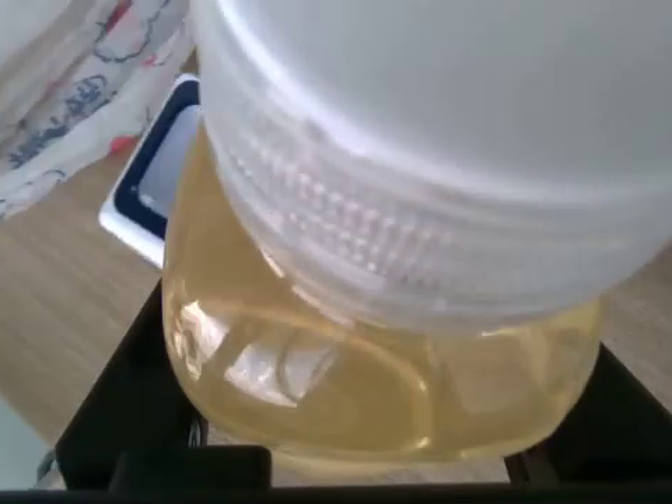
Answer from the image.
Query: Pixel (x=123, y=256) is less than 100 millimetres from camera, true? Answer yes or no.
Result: no
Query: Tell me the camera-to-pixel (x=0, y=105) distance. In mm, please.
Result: roughly 357 millimetres
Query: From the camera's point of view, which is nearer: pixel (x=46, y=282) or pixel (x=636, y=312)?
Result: pixel (x=636, y=312)
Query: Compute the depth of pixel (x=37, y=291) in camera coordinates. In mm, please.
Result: roughly 305 millimetres
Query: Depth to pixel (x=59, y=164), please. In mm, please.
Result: roughly 300 millimetres
